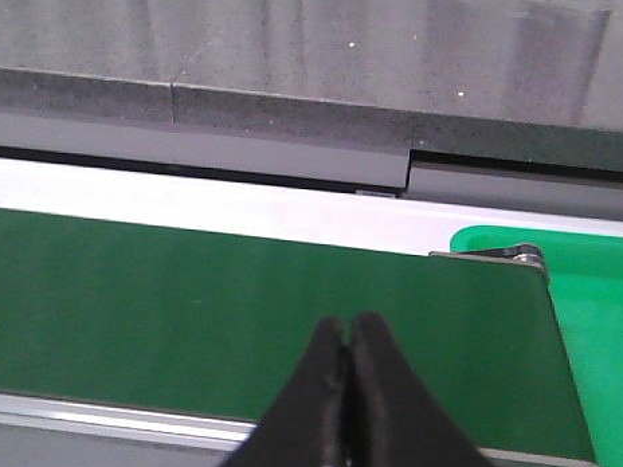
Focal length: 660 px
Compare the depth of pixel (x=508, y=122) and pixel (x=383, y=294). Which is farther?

Pixel (x=508, y=122), it's more distant.

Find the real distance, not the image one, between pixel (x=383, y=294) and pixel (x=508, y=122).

It's about 255 mm.

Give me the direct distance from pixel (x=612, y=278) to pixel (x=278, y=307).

Around 300 mm, point to point.

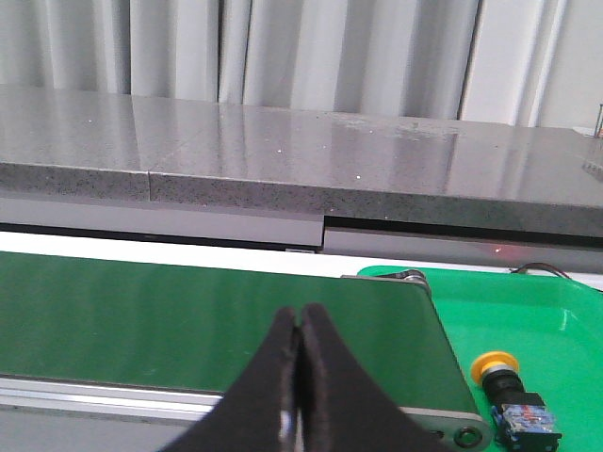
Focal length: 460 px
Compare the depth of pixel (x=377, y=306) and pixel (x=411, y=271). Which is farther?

Pixel (x=411, y=271), it's more distant.

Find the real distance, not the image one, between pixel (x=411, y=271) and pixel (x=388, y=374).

It's about 148 mm.

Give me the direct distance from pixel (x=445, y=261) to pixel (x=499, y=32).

Around 731 mm, point to point.

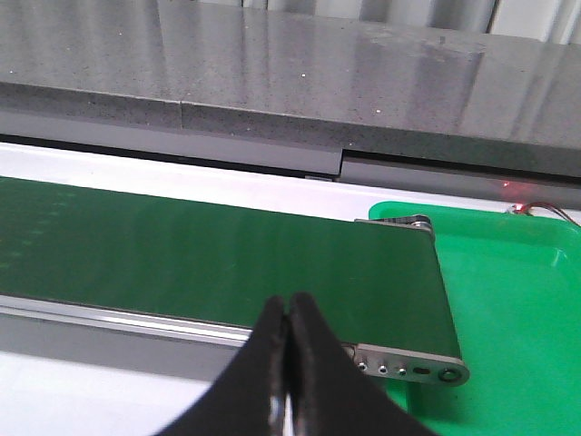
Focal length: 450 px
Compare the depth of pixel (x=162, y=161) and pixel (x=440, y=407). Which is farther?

Pixel (x=162, y=161), it's more distant.

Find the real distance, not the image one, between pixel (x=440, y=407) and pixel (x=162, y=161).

It's about 486 mm.

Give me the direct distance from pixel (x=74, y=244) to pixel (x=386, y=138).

Around 395 mm, point to point.

